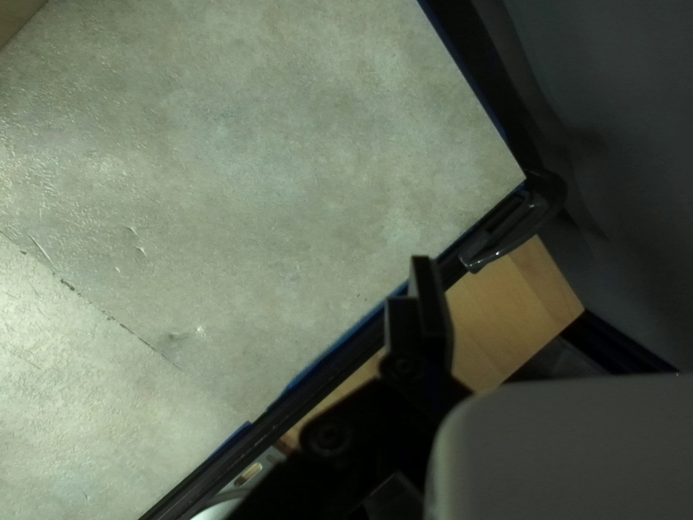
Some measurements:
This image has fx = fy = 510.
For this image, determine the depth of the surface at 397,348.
approx. 0.11 meters
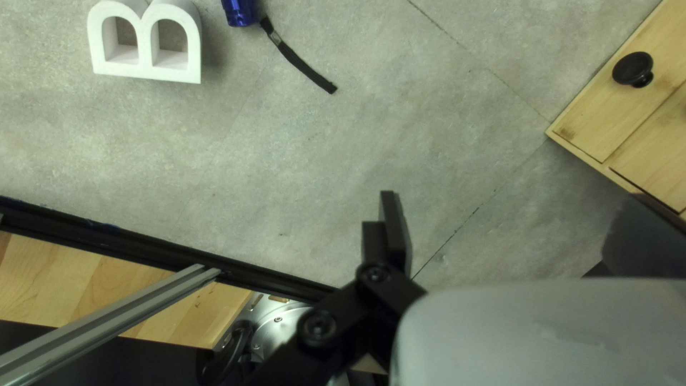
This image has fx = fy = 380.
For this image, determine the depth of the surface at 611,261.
approx. 0.15 meters
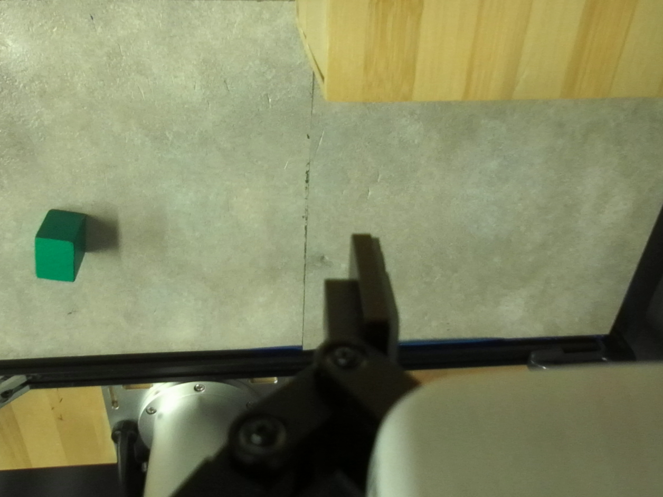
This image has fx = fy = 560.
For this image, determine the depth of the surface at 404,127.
approx. 0.42 meters
